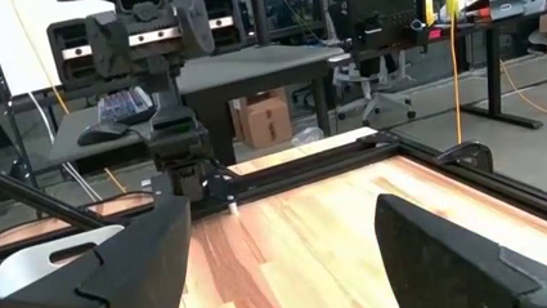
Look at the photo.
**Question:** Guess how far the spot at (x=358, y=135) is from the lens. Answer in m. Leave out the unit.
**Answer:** 0.88

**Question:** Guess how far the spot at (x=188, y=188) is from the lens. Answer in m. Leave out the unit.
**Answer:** 0.64

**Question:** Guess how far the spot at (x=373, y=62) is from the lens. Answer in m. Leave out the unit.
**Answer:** 3.60

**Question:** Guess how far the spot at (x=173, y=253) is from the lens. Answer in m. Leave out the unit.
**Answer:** 0.09

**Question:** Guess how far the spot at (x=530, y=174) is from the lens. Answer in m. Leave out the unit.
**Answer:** 2.36

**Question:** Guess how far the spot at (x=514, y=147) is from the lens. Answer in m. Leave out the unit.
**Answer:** 2.72

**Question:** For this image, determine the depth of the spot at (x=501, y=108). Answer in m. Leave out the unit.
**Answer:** 3.37

